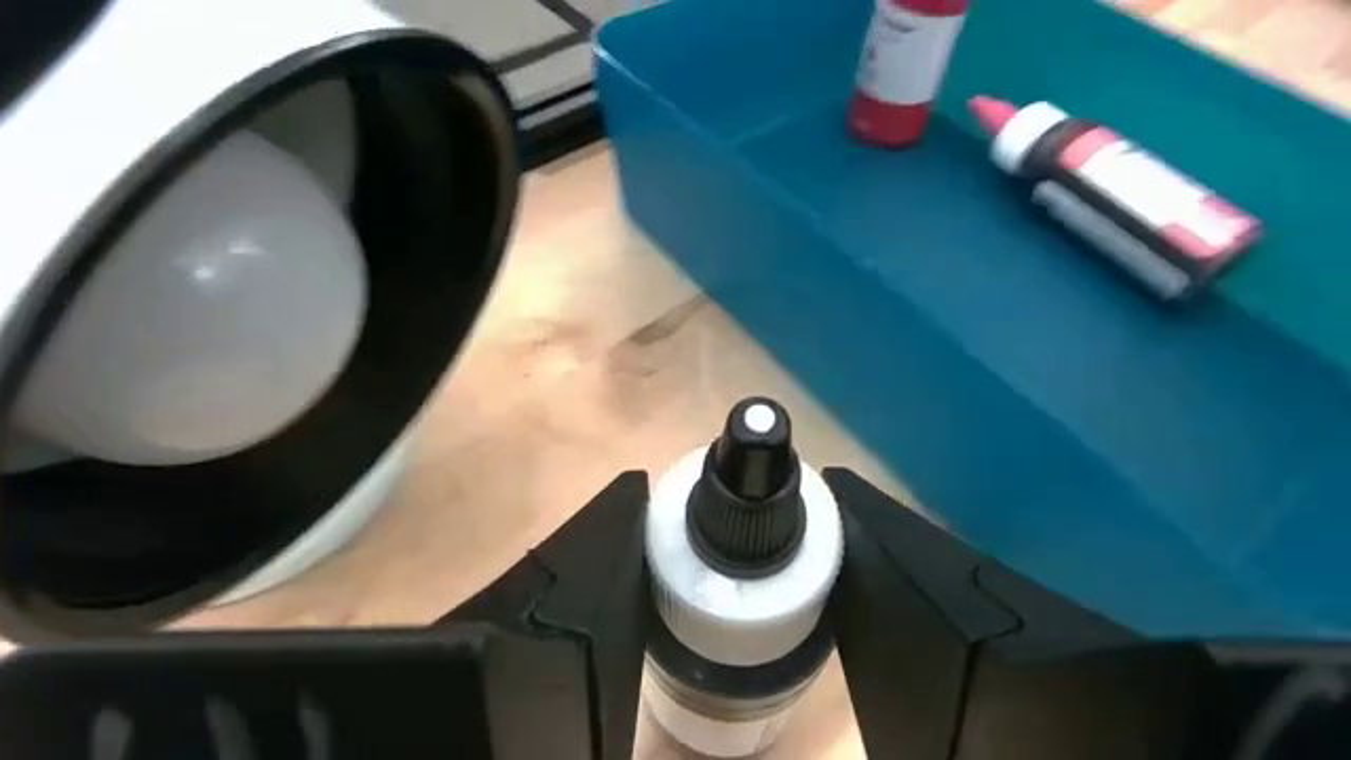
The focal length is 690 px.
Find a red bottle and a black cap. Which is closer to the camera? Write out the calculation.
Red bottle: at (925, 39), depth ≈ 26.7 cm
Black cap: at (744, 514), depth ≈ 7.9 cm
Compare the depths: 7.9 < 26.7
Answer: black cap
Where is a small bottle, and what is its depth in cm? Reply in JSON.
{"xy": [1166, 229], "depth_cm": 24.1}
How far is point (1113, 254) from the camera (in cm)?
25.9
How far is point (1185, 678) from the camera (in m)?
0.038
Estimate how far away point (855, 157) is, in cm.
30.5
